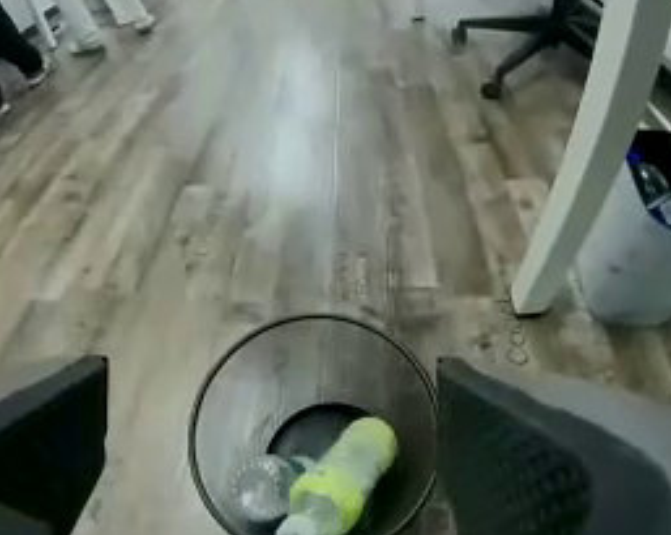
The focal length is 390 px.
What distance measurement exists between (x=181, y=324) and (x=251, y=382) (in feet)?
0.605

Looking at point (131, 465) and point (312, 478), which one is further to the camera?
point (131, 465)

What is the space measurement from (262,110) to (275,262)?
0.595 metres

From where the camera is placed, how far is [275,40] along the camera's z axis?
1476 millimetres

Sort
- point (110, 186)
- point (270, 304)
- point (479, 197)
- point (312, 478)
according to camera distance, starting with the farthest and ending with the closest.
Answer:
1. point (110, 186)
2. point (479, 197)
3. point (270, 304)
4. point (312, 478)

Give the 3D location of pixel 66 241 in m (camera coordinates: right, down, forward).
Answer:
(-0.685, -0.039, 0.876)

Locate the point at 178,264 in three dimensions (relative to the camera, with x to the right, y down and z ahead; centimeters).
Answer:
(-33.4, 0.3, 81.5)

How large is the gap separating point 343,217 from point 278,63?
837 mm

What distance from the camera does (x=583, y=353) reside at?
2.120 feet

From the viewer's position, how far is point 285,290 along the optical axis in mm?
764

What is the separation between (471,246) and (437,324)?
18.8 cm

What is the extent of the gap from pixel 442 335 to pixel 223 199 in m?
0.582

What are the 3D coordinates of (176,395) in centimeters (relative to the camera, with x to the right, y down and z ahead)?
(-26.4, 23.0, 65.3)

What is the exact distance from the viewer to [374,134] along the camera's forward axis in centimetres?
102.4

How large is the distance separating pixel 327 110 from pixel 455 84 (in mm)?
416

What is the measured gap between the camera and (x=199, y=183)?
0.966m

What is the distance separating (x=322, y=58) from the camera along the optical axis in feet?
4.349

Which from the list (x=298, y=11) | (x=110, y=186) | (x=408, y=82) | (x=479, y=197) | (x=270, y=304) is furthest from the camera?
(x=298, y=11)

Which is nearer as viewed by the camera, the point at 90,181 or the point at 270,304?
the point at 270,304

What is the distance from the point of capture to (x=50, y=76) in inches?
62.62

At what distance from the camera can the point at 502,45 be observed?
4.178 feet

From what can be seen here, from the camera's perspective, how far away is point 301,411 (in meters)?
0.628

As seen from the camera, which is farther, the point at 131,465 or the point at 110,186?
the point at 110,186
